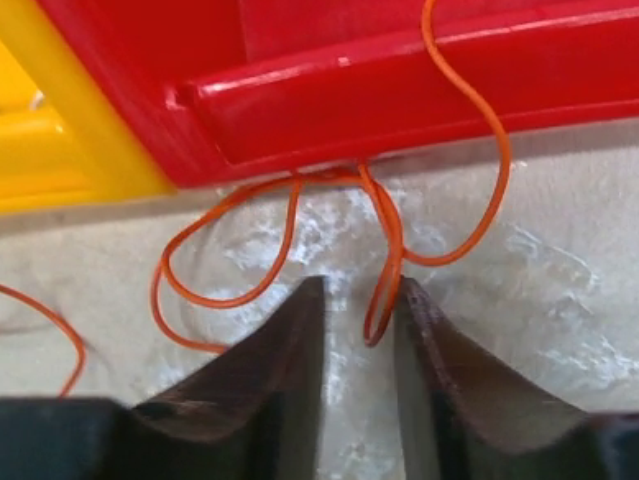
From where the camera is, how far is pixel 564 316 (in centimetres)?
15.4

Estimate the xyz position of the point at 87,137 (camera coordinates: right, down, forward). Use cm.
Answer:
(-4.8, -2.1, 13.6)

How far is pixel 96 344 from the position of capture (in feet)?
0.62

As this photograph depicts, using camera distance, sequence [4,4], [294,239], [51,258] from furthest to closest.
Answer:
[51,258]
[294,239]
[4,4]

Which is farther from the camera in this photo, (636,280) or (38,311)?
(38,311)

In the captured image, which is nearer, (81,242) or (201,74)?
(201,74)

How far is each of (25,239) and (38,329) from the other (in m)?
0.03

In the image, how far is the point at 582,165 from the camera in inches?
5.92

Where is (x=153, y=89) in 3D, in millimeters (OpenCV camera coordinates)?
(-31, -29, 124)

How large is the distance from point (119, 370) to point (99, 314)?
17 mm

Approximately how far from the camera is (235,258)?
6.95 inches

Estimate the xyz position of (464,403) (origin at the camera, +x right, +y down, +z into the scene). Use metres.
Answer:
(0.021, 0.023, 0.092)

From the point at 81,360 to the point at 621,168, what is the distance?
15.5 centimetres

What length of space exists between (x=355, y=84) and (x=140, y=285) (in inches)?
3.73

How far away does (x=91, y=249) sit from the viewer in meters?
0.19

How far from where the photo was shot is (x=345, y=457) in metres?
0.17

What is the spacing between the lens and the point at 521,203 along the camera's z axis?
0.15 metres

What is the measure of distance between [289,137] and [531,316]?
74 mm

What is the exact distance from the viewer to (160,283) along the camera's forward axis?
18.3 centimetres

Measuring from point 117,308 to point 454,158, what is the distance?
0.10 m

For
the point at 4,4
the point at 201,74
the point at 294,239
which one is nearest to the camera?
the point at 4,4

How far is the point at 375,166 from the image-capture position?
0.539 ft

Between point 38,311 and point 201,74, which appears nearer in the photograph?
point 201,74
